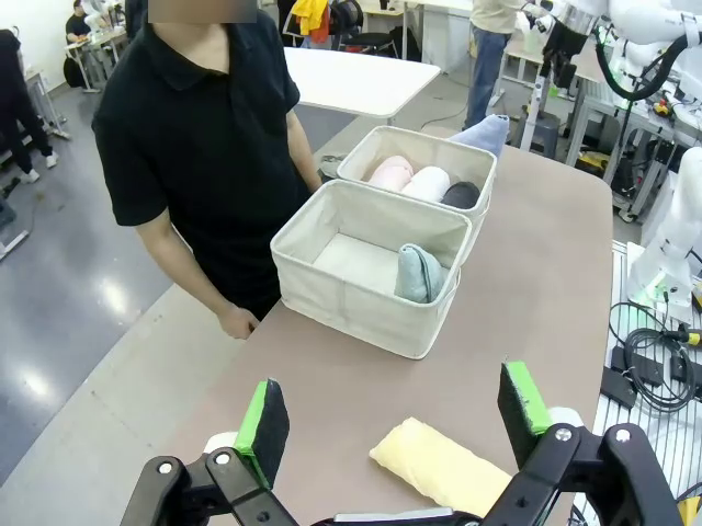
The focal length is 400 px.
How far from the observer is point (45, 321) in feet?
5.708

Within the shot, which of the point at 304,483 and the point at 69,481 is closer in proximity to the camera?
the point at 304,483

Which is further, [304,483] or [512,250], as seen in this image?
[512,250]

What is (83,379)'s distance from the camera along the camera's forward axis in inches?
60.10

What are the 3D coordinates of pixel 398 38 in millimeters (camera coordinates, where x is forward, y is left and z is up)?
(3514, -493, 2299)

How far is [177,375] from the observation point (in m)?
1.550

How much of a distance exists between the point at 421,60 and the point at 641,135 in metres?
2.309

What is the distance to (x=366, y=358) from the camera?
63.4 centimetres

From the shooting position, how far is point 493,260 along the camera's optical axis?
0.770m

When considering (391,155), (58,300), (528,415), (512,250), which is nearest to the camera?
(528,415)

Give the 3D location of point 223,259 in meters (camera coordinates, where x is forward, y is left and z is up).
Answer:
(0.803, 0.264, 0.019)

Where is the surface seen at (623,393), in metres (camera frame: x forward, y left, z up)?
(0.683, -0.590, -0.271)

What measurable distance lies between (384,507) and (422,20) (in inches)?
157.97

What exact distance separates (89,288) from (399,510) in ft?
6.878

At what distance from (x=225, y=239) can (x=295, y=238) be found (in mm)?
180

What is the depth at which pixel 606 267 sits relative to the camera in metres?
0.753

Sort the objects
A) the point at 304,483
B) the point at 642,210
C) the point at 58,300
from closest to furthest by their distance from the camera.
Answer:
the point at 304,483 → the point at 58,300 → the point at 642,210

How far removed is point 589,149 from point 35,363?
12.214 ft

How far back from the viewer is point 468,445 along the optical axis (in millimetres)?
529

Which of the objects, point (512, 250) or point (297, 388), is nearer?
point (297, 388)

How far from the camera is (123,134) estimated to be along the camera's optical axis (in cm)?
50.9

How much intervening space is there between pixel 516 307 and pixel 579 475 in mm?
657

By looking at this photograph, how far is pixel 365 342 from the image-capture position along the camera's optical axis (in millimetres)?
654
